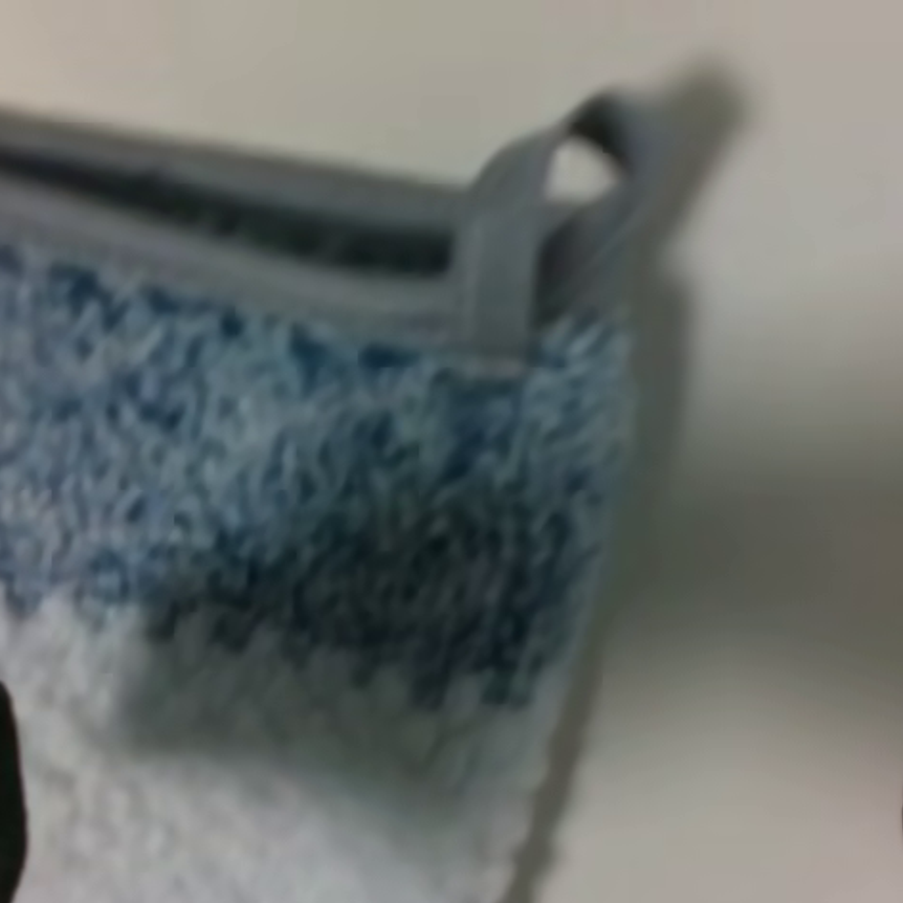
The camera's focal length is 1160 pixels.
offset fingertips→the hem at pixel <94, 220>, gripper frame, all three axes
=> 3.6 centimetres to the left, 4.9 centimetres up and 2.6 centimetres forward
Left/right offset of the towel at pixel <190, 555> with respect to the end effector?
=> 2.9 centimetres to the left
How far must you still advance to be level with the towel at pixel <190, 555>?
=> 2.2 centimetres
